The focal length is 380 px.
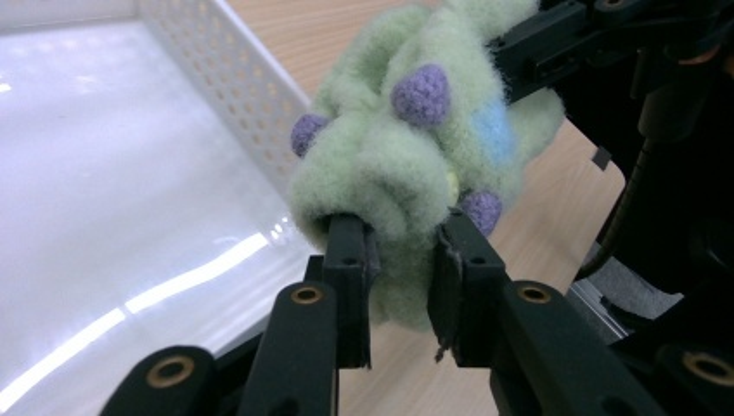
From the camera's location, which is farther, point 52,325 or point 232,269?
point 232,269

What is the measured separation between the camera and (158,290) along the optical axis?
21.1 centimetres

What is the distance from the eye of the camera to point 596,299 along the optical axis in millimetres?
1154

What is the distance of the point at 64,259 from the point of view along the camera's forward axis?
0.656 ft

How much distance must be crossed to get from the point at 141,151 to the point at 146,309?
10.7cm

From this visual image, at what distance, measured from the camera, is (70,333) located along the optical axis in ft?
0.608

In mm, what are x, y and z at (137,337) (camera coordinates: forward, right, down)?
(196, -120, 68)

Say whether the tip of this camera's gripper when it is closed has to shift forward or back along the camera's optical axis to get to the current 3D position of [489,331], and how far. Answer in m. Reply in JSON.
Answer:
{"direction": "back", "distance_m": 0.043}

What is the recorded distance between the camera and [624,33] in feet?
0.395

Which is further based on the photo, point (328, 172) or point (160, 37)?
point (160, 37)

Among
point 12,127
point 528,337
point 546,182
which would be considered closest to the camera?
point 528,337

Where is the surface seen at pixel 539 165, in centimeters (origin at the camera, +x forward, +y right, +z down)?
(42.4, 19.4, -4.8)

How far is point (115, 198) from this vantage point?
226 mm

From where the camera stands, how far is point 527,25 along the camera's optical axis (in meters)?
0.117

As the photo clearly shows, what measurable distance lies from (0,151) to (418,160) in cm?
25.7

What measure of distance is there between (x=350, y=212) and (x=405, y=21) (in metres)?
0.076

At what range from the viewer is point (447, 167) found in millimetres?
101

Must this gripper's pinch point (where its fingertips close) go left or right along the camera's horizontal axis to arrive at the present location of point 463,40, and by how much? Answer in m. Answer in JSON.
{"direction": "right", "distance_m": 0.020}

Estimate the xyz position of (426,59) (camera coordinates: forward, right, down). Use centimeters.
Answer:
(11.2, 1.8, -4.4)

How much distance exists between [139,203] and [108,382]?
101 mm

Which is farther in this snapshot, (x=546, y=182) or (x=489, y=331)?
(x=546, y=182)

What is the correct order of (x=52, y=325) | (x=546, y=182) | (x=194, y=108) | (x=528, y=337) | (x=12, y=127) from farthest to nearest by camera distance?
(x=546, y=182) > (x=194, y=108) > (x=12, y=127) > (x=52, y=325) > (x=528, y=337)

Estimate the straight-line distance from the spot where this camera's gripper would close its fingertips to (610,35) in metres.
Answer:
0.094

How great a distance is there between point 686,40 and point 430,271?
0.113 m

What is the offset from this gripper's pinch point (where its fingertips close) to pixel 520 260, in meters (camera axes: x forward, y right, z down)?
(0.222, 0.127, 0.039)

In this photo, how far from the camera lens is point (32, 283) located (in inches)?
7.44

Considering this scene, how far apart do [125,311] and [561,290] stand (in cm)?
33.3
